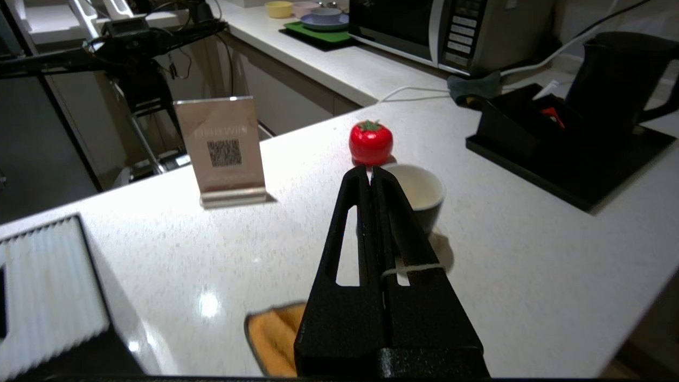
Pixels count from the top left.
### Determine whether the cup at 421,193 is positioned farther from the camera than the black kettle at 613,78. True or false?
false

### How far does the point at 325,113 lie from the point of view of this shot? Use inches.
42.4 inches, roughly.

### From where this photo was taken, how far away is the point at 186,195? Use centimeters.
Maybe 53.7 centimeters.

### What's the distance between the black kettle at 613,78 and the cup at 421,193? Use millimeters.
approx 462 millimeters

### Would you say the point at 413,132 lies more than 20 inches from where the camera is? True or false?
true

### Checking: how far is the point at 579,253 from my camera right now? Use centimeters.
Depth: 46.4 centimeters.

